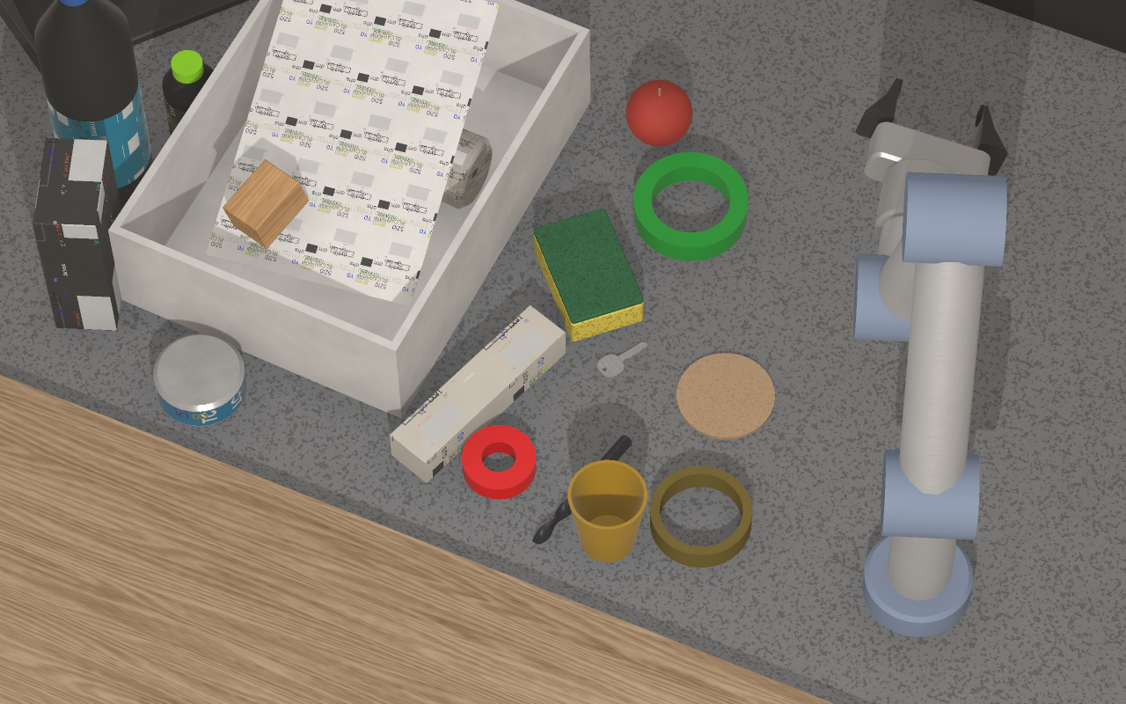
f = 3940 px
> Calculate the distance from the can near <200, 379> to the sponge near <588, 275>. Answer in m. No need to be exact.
0.4 m
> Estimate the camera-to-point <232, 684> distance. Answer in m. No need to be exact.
4.4 m
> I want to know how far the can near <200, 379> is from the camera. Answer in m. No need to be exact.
3.7 m
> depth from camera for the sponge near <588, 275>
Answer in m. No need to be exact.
3.7 m
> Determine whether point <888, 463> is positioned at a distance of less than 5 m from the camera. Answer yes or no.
yes
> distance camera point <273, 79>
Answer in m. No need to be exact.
3.7 m
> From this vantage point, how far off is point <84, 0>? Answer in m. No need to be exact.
3.6 m
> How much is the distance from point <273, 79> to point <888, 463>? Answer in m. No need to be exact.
0.7 m
